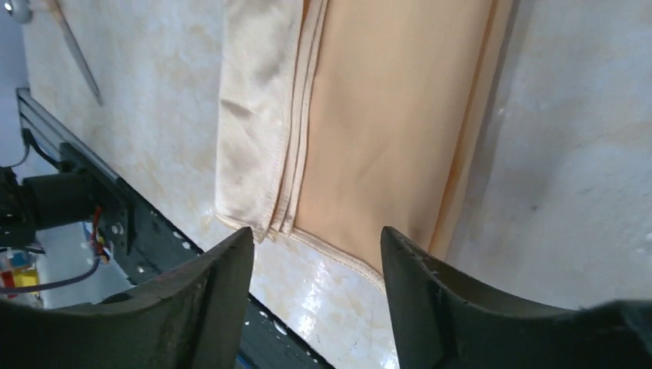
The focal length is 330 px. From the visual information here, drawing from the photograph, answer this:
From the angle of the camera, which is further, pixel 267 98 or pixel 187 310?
pixel 267 98

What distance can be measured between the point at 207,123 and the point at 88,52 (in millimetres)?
225

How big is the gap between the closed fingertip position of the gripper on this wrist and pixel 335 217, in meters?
0.047

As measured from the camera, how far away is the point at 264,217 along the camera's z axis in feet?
0.718

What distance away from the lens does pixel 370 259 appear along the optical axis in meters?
0.185

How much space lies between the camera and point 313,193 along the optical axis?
0.202 metres

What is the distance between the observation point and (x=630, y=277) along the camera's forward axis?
0.399ft

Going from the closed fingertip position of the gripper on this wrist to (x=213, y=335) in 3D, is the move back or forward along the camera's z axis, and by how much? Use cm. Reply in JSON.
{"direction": "back", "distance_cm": 5.6}

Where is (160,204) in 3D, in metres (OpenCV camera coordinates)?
(-0.166, 0.017, 0.330)

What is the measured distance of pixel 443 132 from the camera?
0.465ft

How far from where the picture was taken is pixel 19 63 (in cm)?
54.0

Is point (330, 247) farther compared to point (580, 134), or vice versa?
point (330, 247)

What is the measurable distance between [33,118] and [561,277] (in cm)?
71.1

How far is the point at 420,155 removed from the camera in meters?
0.150

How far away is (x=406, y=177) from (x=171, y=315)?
0.118 metres

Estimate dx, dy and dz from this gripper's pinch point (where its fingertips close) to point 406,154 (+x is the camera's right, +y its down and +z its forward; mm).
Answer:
(41, -35, 7)

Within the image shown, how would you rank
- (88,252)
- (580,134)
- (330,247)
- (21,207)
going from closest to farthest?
(580,134) → (330,247) → (21,207) → (88,252)

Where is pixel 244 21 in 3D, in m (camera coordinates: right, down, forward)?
(-0.052, -0.105, 0.211)

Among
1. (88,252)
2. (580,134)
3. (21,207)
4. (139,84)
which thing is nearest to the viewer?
(580,134)

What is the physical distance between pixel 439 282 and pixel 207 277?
0.061 metres

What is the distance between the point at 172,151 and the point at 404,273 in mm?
258

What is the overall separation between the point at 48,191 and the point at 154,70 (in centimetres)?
20.9

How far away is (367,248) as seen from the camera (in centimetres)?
18.5

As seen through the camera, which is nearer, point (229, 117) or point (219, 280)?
point (219, 280)

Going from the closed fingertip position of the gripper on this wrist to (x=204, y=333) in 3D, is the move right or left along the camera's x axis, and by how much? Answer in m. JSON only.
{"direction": "left", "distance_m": 0.028}

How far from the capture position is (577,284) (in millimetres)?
132

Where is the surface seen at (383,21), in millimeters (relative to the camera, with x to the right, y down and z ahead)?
(26, -76, 153)
